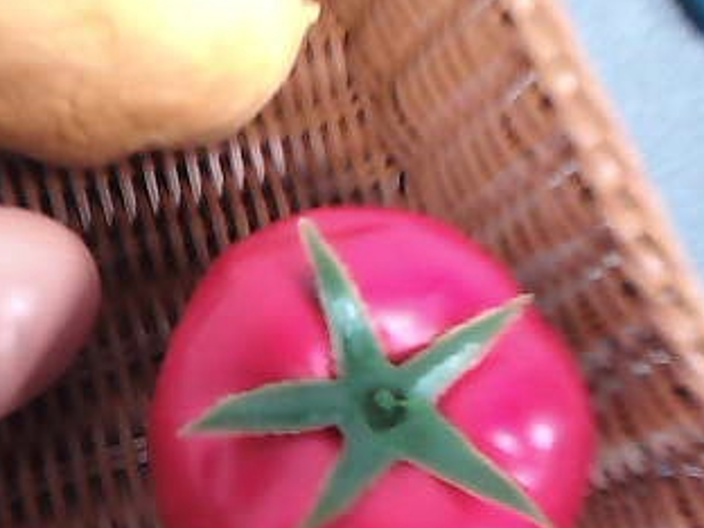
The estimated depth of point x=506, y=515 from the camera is 6.5 inches.
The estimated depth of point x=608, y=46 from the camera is 11.2 inches.
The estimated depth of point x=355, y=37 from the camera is 10.4 inches.
